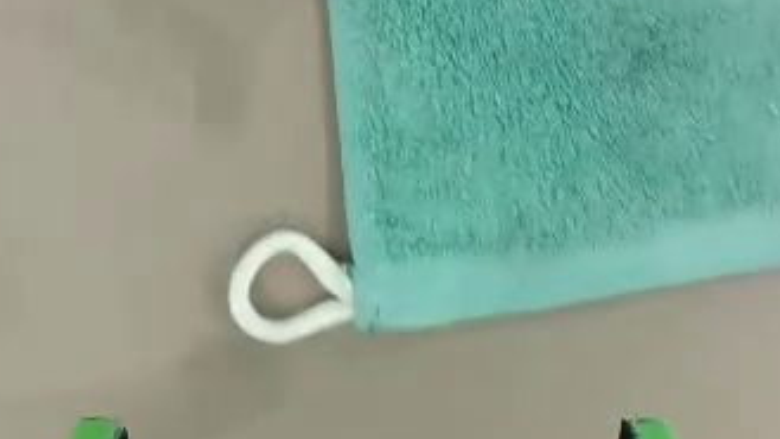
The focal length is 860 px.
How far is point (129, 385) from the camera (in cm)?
21.2
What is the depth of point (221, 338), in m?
0.210
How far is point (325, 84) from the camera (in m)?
0.193
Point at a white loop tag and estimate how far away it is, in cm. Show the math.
Location: (333, 312)
Edges: (228, 305), (345, 266)
Apparent size = √((345 - 228)² + (305 - 266)²) = 123 px
Physical size ≈ 3.0 cm
Depth = focal length × physical size / apparent size = 860 × 3.0 / 123 = 21.0 cm
